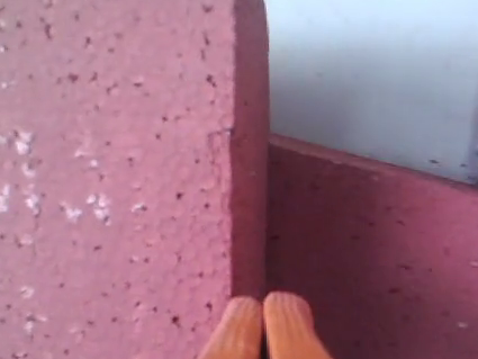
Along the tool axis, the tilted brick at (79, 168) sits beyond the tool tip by 0.8 inches.
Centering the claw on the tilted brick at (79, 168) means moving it 1.7 inches to the left and 1.3 inches up.
